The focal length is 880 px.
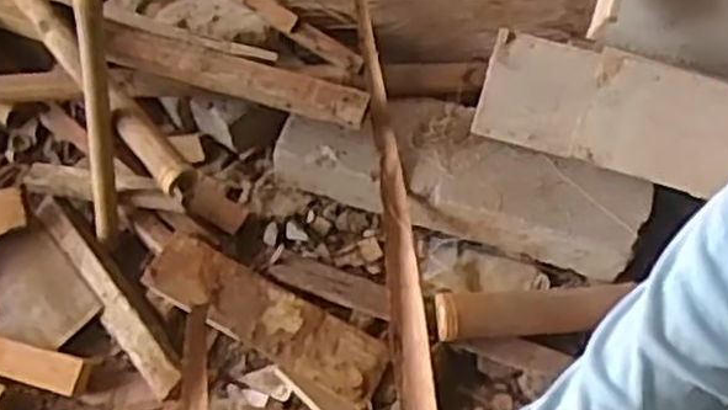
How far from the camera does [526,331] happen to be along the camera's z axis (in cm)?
134.4

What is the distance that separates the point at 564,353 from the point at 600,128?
341 millimetres

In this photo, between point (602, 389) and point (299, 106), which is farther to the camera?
point (299, 106)

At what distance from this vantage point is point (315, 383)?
132.0 cm

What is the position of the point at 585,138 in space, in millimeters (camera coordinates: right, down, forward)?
(327, -98, 1308)

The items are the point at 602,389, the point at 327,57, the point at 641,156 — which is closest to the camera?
the point at 602,389

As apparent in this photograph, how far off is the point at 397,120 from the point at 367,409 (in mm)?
462

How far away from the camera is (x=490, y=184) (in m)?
1.41

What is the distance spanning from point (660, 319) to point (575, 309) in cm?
95.7

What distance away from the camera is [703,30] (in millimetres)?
1382

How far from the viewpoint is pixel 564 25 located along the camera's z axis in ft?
4.84

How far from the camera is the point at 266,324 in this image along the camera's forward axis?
4.474 feet

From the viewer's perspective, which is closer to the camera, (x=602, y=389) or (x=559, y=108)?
(x=602, y=389)

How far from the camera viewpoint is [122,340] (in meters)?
1.36

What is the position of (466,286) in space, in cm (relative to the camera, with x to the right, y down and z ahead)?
(16.3, 12.9, 142.2)

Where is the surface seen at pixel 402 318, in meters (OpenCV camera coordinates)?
(0.057, 0.170, 1.339)

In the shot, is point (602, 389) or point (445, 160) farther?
point (445, 160)

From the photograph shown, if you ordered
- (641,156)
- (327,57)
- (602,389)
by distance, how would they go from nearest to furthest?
(602,389) < (641,156) < (327,57)

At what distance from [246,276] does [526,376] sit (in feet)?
1.50

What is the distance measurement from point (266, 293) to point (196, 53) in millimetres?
402

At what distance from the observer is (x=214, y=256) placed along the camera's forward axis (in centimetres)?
139.1

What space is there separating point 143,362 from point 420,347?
1.358ft

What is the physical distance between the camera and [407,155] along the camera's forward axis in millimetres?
1441
